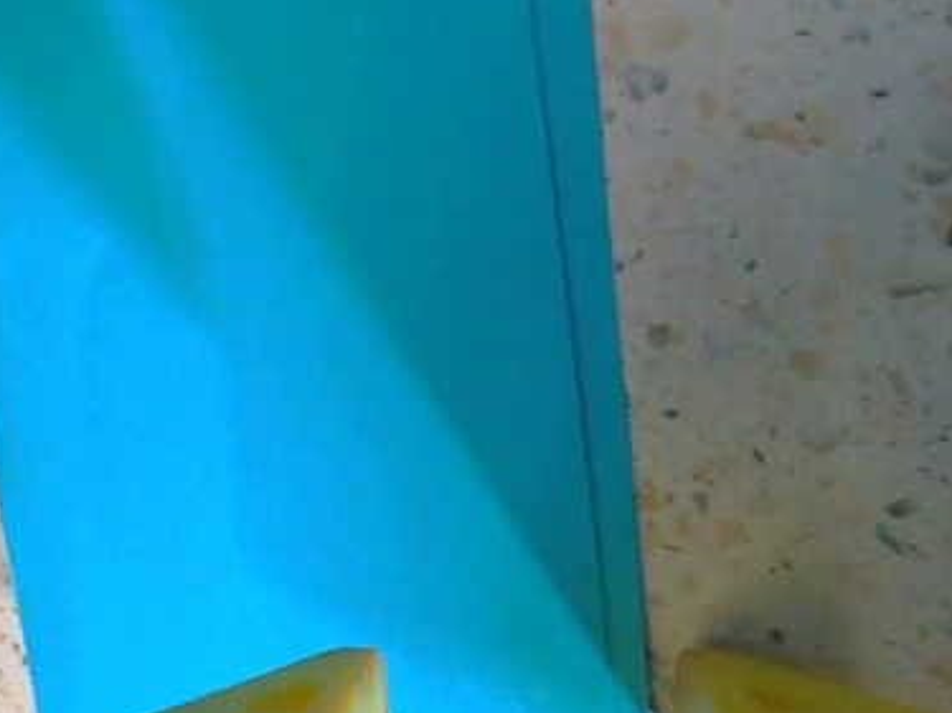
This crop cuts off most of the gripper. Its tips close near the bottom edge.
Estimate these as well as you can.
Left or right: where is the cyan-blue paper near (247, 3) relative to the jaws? Left.
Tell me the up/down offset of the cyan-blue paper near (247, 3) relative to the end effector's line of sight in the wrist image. Up by 6 centimetres.
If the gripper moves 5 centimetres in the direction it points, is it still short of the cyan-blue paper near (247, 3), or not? No.
